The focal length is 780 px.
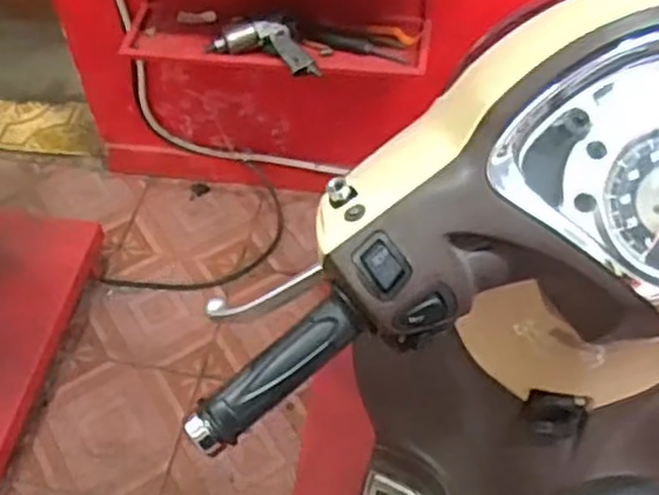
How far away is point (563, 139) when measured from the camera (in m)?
0.467

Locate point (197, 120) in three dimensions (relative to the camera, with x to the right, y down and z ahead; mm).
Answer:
(-327, -315, 1918)

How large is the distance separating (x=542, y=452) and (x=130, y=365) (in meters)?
1.044

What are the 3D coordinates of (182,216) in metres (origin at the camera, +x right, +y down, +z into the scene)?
(-0.375, -0.078, 1.976)

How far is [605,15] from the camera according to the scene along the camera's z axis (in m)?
0.479

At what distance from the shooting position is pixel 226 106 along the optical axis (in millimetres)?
1864

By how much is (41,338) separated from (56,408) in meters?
0.161

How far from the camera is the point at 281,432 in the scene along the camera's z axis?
1590 mm

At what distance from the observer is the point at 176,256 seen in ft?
6.227

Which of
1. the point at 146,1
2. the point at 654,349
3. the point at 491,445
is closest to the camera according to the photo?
the point at 654,349

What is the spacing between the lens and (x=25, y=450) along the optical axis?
5.220 feet

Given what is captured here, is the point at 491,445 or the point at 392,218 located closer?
the point at 392,218

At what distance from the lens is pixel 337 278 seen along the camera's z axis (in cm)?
47.8

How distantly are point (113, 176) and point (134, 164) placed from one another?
0.076 meters

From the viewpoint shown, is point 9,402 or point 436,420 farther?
point 9,402

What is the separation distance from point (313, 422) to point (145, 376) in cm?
39.1

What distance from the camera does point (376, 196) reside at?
0.480 metres

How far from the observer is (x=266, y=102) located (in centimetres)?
180.4

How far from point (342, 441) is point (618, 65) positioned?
1.148 meters

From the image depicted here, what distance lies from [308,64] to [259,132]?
45.7cm

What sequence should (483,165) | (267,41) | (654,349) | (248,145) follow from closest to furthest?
(483,165)
(654,349)
(267,41)
(248,145)

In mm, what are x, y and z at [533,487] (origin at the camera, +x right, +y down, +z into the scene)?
(235, 276, 906)

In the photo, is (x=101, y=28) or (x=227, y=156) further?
(x=227, y=156)
